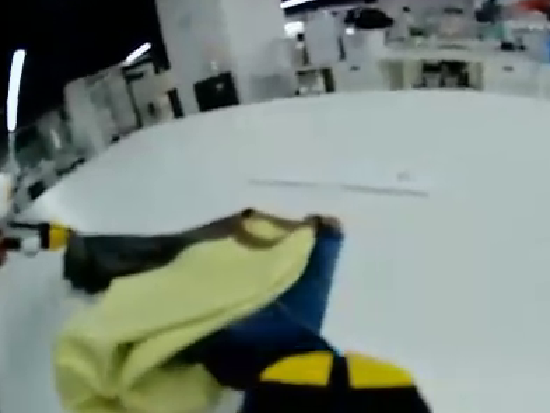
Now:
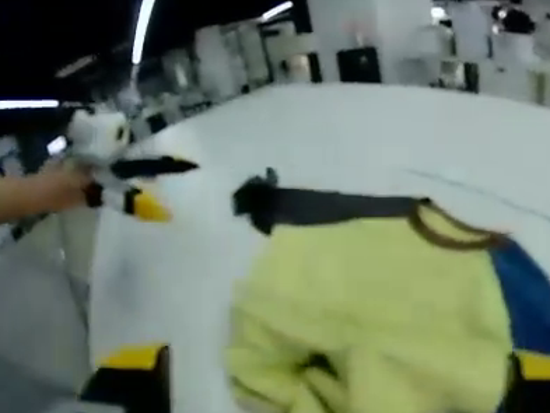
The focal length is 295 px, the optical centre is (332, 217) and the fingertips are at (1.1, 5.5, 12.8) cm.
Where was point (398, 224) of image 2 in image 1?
[223, 239]
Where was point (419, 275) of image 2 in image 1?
[237, 283]
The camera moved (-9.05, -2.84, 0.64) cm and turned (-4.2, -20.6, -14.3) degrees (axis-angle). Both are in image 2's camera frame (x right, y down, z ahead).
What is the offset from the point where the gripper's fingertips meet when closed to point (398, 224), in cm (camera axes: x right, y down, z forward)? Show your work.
Same point in image 1: (223, 239)
Lens distortion: too large to triangulate
Estimated depth ≈ 36.6 cm
Right of the camera = (x - centre x) × depth / focal length = (398 - 332) × 36.6 / 295 = 8.2 cm
Down from the camera = (y - centre y) × depth / focal length = (224 - 217) × 36.6 / 295 = 0.9 cm
Offset = (right, down, depth) - fingertips = (8.2, 0.9, 36.6) - (1.1, 5.5, 12.8) = (7.1, -4.6, 23.8) cm
Between the fingers? no
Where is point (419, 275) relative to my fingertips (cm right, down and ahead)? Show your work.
Same point in image 1: (237, 283)
Lens distortion: too large to triangulate
Estimated depth ≈ 29.0 cm
Right of the camera ≈ 8.9 cm
Down from the camera ≈ 5.9 cm
Offset = (right, down, depth) - fingertips = (8.9, 5.9, 29.0) - (1.1, 5.5, 12.8) = (7.8, 0.4, 16.2) cm
Between the fingers? no
